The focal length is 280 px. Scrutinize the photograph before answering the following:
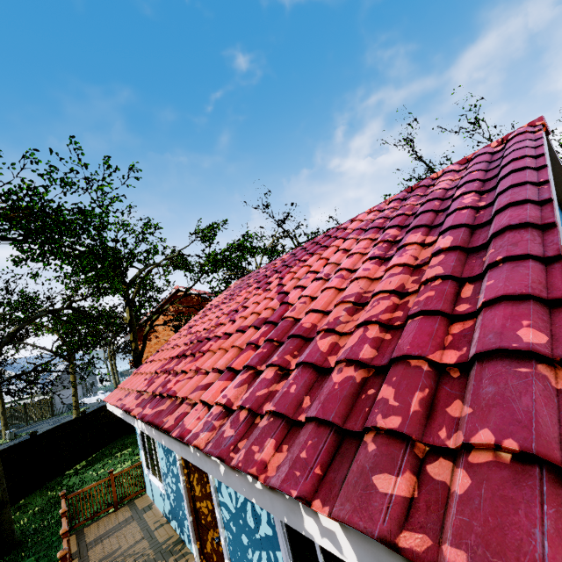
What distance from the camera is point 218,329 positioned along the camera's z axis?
6.62 metres

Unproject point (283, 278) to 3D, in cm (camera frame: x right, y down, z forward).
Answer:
(5, -5, 689)

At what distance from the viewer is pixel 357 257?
14.9 feet

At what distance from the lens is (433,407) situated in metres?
1.63

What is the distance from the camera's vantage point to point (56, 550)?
8.12 metres

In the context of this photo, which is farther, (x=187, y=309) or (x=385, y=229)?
(x=187, y=309)

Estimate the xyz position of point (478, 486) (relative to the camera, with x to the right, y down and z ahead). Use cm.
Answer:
(80, 84, 114)

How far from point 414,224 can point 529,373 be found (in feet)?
9.68

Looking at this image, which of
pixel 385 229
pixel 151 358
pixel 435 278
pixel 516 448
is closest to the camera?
pixel 516 448

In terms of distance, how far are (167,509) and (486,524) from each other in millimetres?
8176

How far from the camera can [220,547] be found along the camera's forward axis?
4512 millimetres

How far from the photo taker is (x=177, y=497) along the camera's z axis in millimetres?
5988

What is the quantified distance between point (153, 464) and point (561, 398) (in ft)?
29.5

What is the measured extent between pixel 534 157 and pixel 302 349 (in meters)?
3.75

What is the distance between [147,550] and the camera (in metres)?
6.00

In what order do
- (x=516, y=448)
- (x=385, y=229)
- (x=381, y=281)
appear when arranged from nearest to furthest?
(x=516, y=448), (x=381, y=281), (x=385, y=229)

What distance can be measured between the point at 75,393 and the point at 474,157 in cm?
3535

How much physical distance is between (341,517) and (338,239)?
5.47m

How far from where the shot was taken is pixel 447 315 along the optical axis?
7.10 feet

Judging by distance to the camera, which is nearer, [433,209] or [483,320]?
[483,320]

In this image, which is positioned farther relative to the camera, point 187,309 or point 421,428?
point 187,309

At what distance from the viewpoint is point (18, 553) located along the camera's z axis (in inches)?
327

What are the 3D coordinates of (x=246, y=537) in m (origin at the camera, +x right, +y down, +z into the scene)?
(-0.46, 3.41, 3.73)
